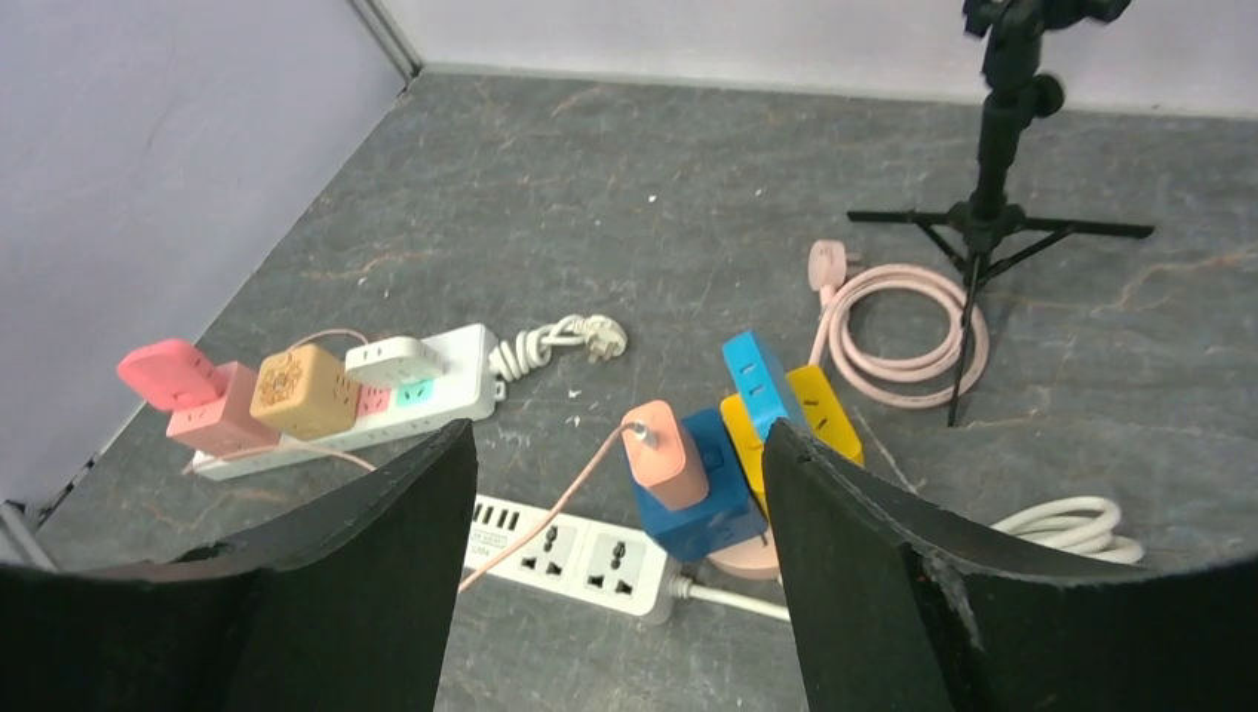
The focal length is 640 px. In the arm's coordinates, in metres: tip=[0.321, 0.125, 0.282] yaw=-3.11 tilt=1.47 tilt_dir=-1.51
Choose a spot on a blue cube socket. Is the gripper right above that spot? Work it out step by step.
Blue cube socket: pixel (714, 525)
Where the gripper would land: (784, 636)
Error right in the image ≈ -0.022 m
Error up in the image ≈ 0.045 m
Image right, in the arm's axes = (cos(yaw), sin(yaw)) = (cos(-3.11), sin(-3.11)) = (-1.000, -0.032)
Image up, in the arm's axes = (-sin(yaw), cos(yaw)) = (0.032, -1.000)
Move = error right × image right + error up × image up = -0.022 × (-1.000, -0.032) + 0.045 × (0.032, -1.000) = (0.023, -0.044) m
Target = tip + move = (0.321, 0.125) + (0.023, -0.044) = (0.344, 0.081) m
Distance to move = √(0.023² + (-0.044)²) = 0.050 m
Lined up (within 0.02 m)? 0.050 ≥ 0.02, so no
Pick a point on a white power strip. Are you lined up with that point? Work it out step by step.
White power strip: pixel (595, 562)
Where the gripper would land: (784, 636)
Error right in the image ≈ -0.106 m
Error up in the image ≈ 0.043 m
Image right, in the arm's axes = (cos(yaw), sin(yaw)) = (cos(-3.11), sin(-3.11)) = (-1.000, -0.032)
Image up, in the arm's axes = (-sin(yaw), cos(yaw)) = (0.032, -1.000)
Move = error right × image right + error up × image up = -0.106 × (-1.000, -0.032) + 0.043 × (0.032, -1.000) = (0.107, -0.040) m
Target = tip + move = (0.321, 0.125) + (0.107, -0.040) = (0.428, 0.085) m
Distance to move = √(0.107² + (-0.040)²) = 0.114 m
Lined up (within 0.02 m)? 0.114 ≥ 0.02, so no
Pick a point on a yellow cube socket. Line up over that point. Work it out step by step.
Yellow cube socket: pixel (303, 404)
Where the gripper would land: (784, 636)
Error right in the image ≈ -0.328 m
Error up in the image ≈ 0.169 m
Image right, in the arm's axes = (cos(yaw), sin(yaw)) = (cos(-3.11), sin(-3.11)) = (-1.000, -0.032)
Image up, in the arm's axes = (-sin(yaw), cos(yaw)) = (0.032, -1.000)
Move = error right × image right + error up × image up = -0.328 × (-1.000, -0.032) + 0.169 × (0.032, -1.000) = (0.333, -0.159) m
Target = tip + move = (0.321, 0.125) + (0.333, -0.159) = (0.654, -0.034) m
Distance to move = √(0.333² + (-0.159)²) = 0.369 m
Lined up before the move (within 0.02 m)? 0.369 ≥ 0.02, so no
